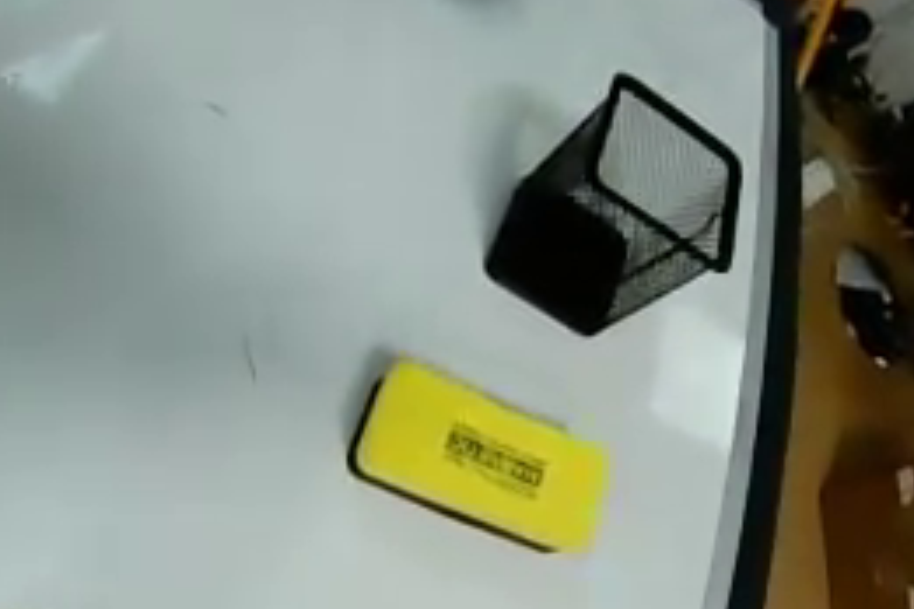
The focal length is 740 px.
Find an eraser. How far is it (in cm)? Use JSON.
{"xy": [481, 453], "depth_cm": 30.3}
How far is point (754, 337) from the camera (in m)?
0.445
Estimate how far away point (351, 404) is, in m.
0.313
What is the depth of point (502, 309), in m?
0.366
